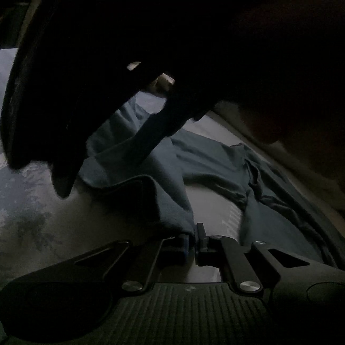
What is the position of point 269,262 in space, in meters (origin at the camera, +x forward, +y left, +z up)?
(0.069, -0.039, -0.037)

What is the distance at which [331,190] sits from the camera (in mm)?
673

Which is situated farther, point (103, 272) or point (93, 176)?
point (93, 176)

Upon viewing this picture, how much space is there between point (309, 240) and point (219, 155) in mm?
246

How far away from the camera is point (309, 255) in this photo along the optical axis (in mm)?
263

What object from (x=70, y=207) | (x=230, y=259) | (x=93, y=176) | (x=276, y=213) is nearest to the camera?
(x=230, y=259)

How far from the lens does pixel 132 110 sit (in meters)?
0.330

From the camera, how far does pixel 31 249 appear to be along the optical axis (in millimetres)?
97

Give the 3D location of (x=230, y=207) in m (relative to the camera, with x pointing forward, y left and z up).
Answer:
(0.254, -0.076, -0.046)

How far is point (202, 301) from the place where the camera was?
0.052 meters

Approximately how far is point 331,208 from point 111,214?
0.972 m

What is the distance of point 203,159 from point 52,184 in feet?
0.788

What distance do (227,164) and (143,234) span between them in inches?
9.84

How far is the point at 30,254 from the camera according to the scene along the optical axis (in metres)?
0.094

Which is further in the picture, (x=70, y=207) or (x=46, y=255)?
(x=70, y=207)

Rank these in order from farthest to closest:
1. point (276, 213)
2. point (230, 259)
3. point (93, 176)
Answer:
point (276, 213) > point (93, 176) > point (230, 259)

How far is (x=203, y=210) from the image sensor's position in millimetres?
220

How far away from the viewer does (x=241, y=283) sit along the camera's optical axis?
59mm

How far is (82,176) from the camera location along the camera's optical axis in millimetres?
167

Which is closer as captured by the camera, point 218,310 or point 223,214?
point 218,310

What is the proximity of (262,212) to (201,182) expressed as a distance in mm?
115

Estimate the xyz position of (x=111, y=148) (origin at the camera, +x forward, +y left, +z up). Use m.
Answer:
(0.211, 0.067, 0.027)

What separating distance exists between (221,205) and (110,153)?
14.8cm
